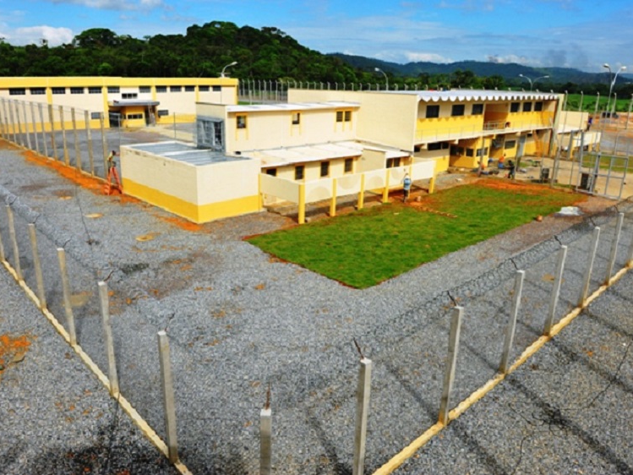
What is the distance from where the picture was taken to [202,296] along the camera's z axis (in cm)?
1221

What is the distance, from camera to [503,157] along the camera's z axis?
109ft

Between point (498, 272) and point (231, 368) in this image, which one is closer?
point (231, 368)

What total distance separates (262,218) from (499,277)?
10.1 m

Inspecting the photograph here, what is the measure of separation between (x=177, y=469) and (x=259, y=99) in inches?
2583

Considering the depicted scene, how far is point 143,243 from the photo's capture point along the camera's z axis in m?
16.2

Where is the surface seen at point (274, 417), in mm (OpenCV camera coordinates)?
(-607, 2573, 7501)

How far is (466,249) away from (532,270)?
3965 mm

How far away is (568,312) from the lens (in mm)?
10846

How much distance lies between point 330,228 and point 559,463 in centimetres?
1270

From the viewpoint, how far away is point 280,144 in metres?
24.8

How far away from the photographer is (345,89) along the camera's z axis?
245 ft

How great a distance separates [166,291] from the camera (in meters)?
12.5

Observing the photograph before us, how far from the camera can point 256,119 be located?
2346 centimetres

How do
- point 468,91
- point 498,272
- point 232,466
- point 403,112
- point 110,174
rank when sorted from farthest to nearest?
point 468,91 → point 403,112 → point 110,174 → point 498,272 → point 232,466

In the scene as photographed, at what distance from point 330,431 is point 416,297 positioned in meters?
5.90

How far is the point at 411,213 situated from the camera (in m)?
21.3

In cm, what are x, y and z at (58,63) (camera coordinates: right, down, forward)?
(-3686, -2484, 7393)

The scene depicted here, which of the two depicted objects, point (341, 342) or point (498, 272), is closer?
point (341, 342)

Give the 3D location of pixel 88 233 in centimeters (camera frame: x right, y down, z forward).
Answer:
(-752, -13, 1706)

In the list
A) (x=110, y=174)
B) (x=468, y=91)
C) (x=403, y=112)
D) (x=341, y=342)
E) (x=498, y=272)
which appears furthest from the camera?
(x=468, y=91)

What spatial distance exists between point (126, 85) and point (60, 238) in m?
36.6

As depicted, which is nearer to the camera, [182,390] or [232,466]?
[232,466]
